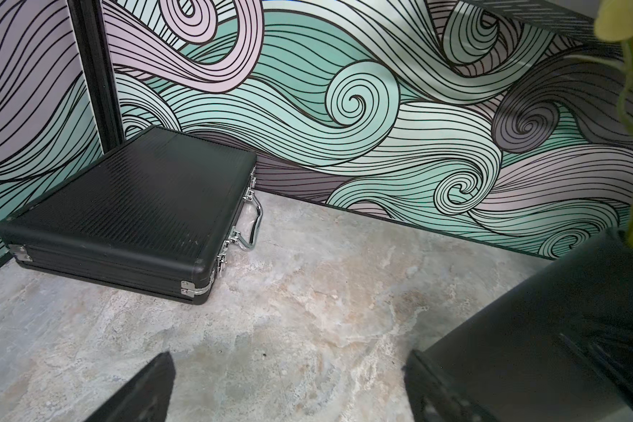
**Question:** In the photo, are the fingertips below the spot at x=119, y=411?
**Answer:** No.

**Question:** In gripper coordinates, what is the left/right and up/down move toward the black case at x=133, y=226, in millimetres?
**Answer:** Left 179 mm, down 43 mm.

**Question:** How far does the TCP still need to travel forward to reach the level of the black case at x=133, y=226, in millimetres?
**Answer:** 184 mm.

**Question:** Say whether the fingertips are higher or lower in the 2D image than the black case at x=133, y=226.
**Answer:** Lower.

